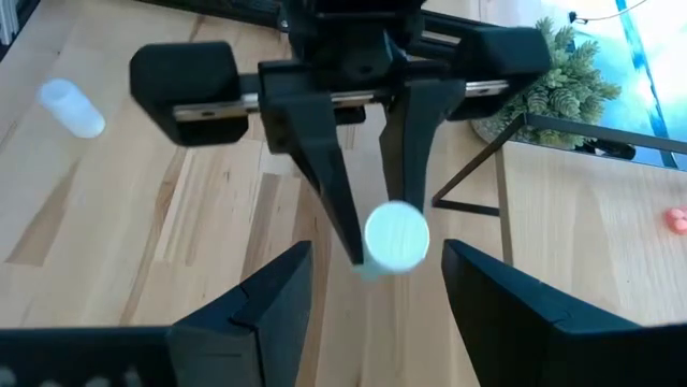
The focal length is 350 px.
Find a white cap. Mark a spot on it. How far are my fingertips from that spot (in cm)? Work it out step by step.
Where the fingertips would meet: at (383, 253), depth ≈ 10.9 cm
White cap: at (70, 106), depth ≈ 33.2 cm
Ahead = object depth − fingertip depth = 33.2 − 10.9 = 22.3 cm
Right of the fingertips ≈ -28.1 cm
Down from the fingertips ≈ -10.2 cm
Total distance = √(ahead² + right² + down²) = √(22.3² + (-28.1)² + (-10.2)²) = 37.3 cm
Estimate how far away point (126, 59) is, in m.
0.42
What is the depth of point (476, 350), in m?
0.09
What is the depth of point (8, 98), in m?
0.38
